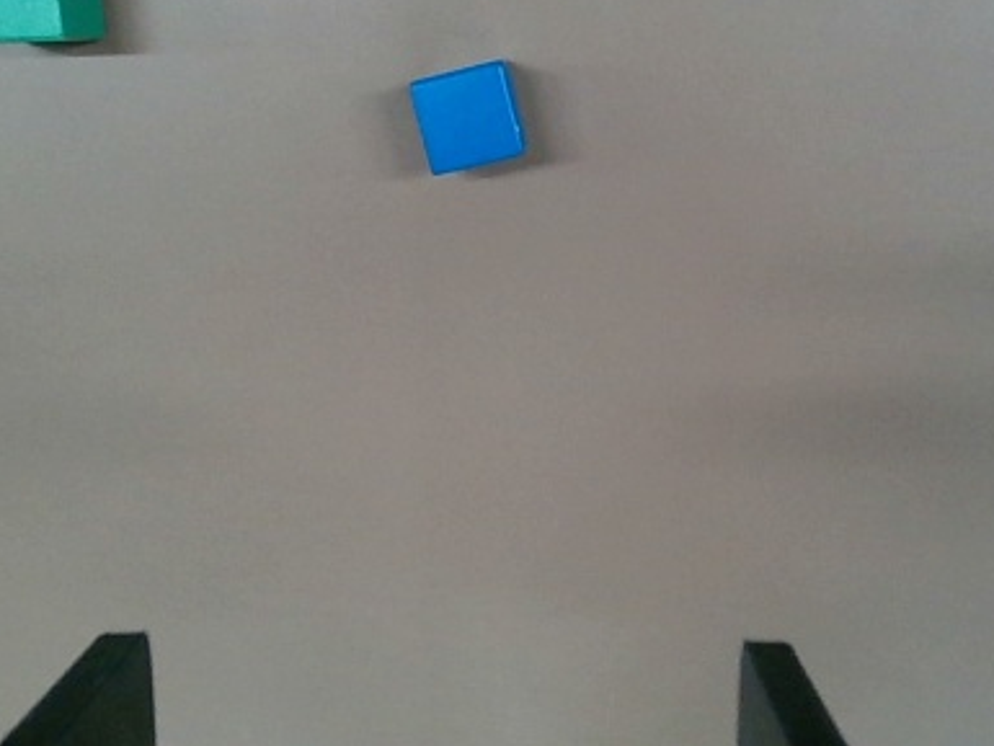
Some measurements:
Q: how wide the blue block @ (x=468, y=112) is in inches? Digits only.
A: 2.0
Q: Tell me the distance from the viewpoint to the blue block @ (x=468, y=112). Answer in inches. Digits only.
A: 20.2
